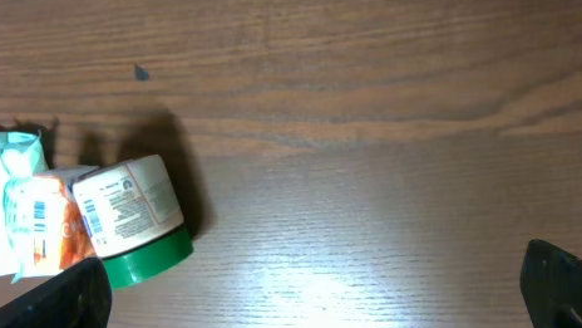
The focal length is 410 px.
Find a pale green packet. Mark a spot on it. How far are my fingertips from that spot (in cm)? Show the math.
Where the fingertips would meet: pixel (303, 284), depth ≈ 9.5 cm
Pale green packet: pixel (5, 153), depth ≈ 34.0 cm
Ahead = object depth − fingertip depth = 34.0 − 9.5 = 24.5 cm
Right of the fingertips ≈ -25.2 cm
Down from the fingertips ≈ -1.9 cm
Distance = √(ahead² + right² + down²) = √(24.5² + (-25.2)² + (-1.9)²) = 35.2 cm
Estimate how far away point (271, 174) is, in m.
0.33
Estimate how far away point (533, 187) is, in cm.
29.7
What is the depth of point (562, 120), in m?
0.29
